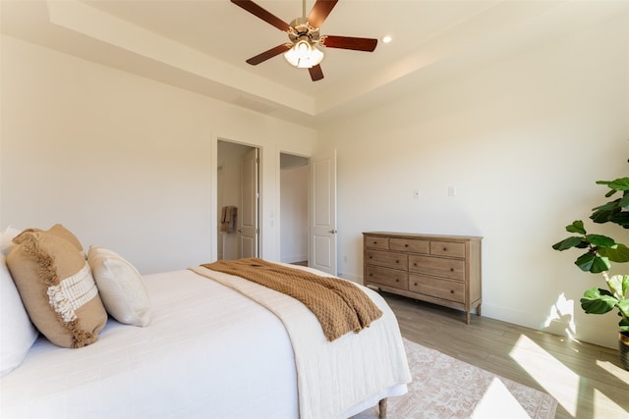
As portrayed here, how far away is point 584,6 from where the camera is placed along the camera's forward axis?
6.86 feet

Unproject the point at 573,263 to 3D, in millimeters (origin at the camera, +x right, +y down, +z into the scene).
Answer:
(2392, 499, 2410)

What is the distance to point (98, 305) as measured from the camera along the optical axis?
3.42 ft

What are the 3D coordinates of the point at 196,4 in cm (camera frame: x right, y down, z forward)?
(-106, -184, 234)

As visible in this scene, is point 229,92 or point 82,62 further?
point 229,92

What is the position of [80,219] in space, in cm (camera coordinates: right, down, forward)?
(-241, 10, 268)

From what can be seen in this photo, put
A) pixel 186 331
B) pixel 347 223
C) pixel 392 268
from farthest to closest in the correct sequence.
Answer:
pixel 347 223 → pixel 392 268 → pixel 186 331

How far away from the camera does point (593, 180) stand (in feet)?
7.61

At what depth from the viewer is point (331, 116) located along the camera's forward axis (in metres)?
4.27

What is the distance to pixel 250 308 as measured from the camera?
1249 millimetres

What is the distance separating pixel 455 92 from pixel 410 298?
2.68 m

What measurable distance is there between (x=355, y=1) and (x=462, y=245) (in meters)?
2.57

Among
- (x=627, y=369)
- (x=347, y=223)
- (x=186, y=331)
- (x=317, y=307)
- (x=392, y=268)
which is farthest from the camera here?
(x=347, y=223)

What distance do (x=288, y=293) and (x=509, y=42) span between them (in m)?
3.07

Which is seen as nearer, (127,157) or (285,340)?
(285,340)

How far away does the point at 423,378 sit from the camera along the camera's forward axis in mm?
1841

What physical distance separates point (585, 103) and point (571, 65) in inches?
15.5

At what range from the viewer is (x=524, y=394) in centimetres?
166

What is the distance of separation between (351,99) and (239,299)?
10.4 feet

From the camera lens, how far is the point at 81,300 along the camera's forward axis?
958mm

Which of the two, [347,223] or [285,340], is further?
[347,223]

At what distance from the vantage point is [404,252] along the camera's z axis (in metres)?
3.21

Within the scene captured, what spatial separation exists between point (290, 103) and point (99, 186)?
8.54ft
